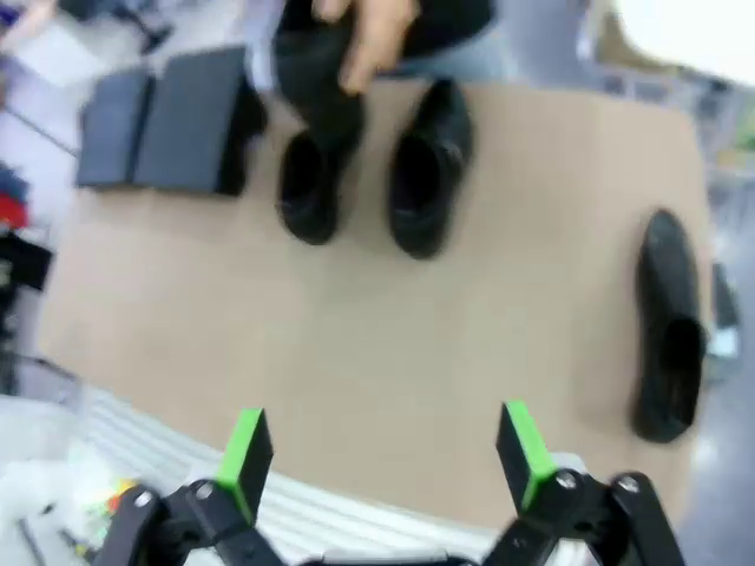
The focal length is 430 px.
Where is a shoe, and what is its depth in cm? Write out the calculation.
Pixel: (433, 153)
Endpoints: (394, 157), (461, 178)
Apparent size = sqrt((461 - 394)^2 + (178 - 157)^2) = 70 px
Real size: about 8.4 cm
Depth = focal length * real size / apparent size = 430 * 8.4 / 70 = 51.6 cm
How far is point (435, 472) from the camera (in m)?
0.469
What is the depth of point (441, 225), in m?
0.482
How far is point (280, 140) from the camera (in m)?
0.658
